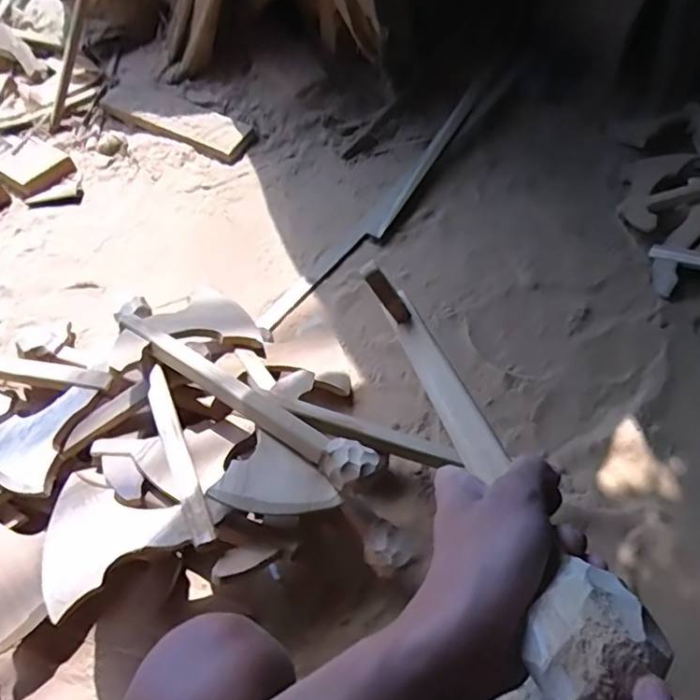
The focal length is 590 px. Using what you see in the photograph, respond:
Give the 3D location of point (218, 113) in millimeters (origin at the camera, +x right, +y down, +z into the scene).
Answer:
(-260, -466, 1172)

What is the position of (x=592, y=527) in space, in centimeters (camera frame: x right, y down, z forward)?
(33.5, 24.5, 80.8)

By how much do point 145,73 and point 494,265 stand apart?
846 mm

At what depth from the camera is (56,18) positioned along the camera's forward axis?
1.386 meters

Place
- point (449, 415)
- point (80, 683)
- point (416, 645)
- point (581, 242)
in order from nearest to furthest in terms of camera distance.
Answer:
1. point (416, 645)
2. point (449, 415)
3. point (80, 683)
4. point (581, 242)

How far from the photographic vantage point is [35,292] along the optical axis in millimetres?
979

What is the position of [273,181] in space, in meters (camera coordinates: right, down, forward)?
(-0.145, -0.317, 1.118)

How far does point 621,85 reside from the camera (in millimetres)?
1213

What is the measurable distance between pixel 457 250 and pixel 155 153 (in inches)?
23.99

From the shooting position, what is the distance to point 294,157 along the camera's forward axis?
3.758 ft

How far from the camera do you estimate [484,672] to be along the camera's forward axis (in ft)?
0.867

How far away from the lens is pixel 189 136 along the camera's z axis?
1.143 meters

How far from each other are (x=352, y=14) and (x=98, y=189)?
58.0cm

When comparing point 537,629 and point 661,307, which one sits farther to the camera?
point 661,307

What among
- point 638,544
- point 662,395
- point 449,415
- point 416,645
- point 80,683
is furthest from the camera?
point 662,395

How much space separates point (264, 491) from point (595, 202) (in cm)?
84.0

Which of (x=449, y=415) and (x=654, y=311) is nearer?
(x=449, y=415)

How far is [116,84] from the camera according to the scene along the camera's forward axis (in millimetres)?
1246

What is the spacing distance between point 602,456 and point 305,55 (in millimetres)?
1009

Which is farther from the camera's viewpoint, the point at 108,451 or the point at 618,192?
the point at 618,192

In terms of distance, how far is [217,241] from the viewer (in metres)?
1.026

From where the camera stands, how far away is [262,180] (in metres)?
1.117

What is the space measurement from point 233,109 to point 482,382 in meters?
0.746
